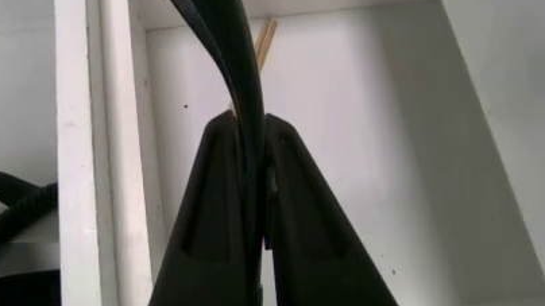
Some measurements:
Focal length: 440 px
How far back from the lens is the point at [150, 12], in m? 0.395 m
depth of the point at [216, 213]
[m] 0.093 m
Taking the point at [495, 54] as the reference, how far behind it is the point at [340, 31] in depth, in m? 0.222 m
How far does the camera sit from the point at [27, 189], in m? 0.522 m
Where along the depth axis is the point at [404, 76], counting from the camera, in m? 0.433 m
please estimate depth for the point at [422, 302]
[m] 0.370 m
